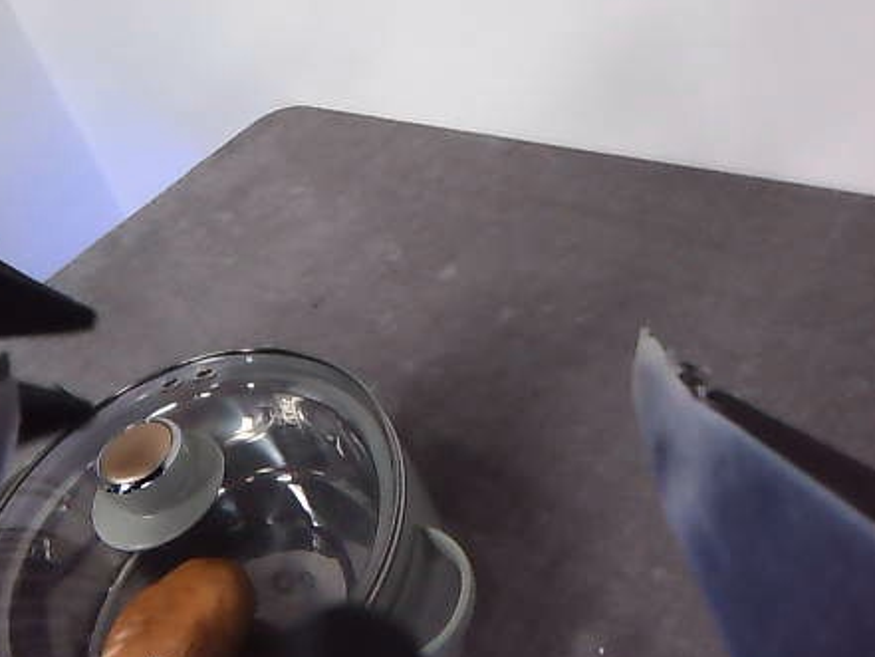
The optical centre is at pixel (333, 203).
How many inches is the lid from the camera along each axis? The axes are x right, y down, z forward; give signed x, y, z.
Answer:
(-1.8, 6.2, 21.8)
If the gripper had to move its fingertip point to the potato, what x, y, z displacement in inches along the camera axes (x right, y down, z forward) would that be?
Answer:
(-2.9, 7.4, 12.7)
